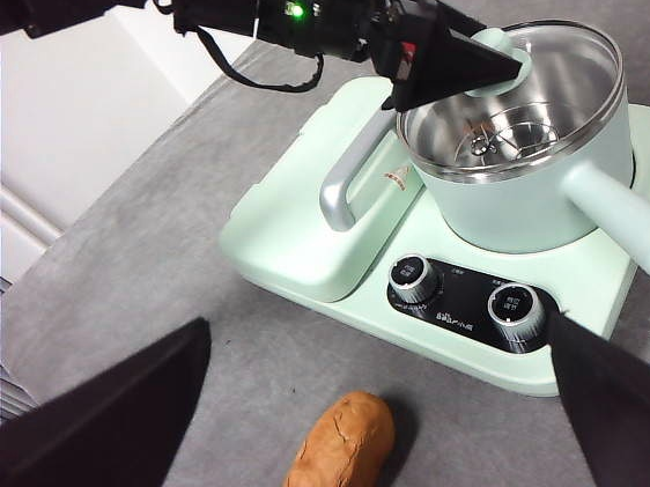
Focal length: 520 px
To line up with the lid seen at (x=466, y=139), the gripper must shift right.
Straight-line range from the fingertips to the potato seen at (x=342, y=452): 26.3 cm.
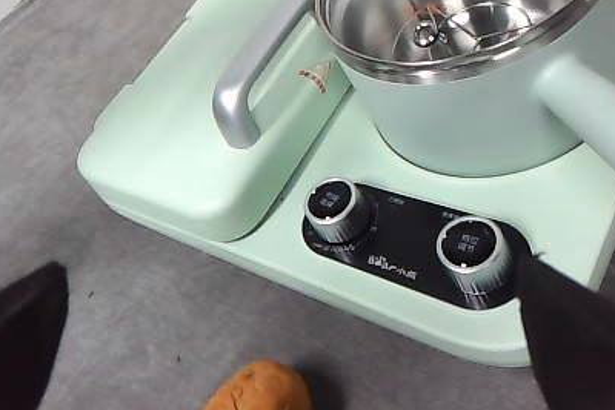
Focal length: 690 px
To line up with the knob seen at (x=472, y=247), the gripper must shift right.
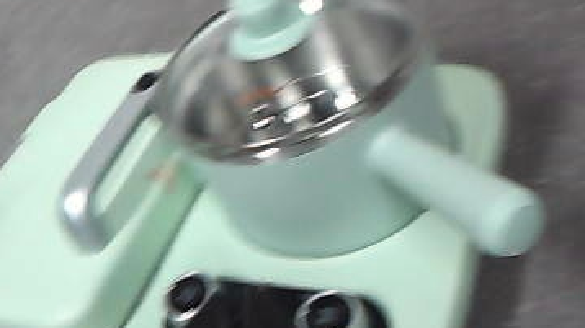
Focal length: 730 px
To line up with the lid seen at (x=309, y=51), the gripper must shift right.
